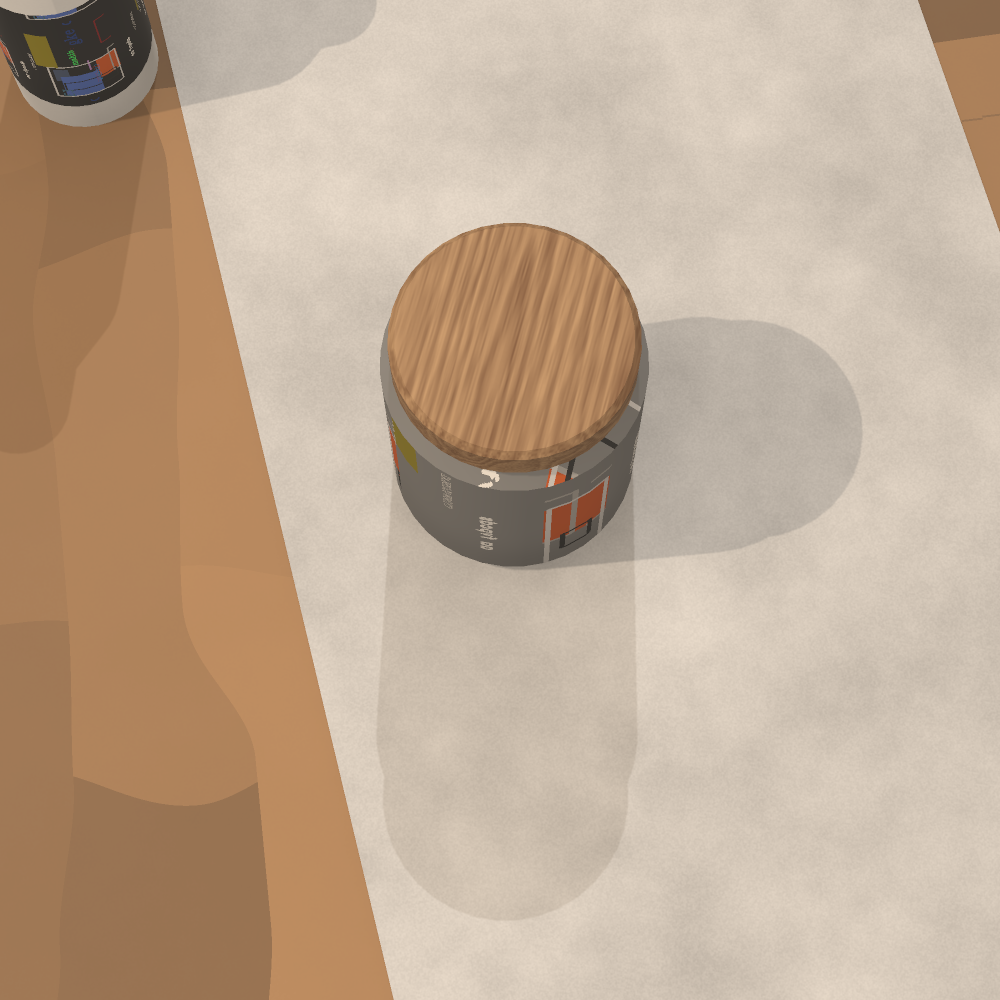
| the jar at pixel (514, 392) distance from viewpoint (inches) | 24.3 |
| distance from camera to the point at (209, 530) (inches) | 28.2 |
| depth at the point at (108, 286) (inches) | 29.2 |
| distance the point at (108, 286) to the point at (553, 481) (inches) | 7.6 |
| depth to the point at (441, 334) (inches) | 24.5 |
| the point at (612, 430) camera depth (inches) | 24.9 |
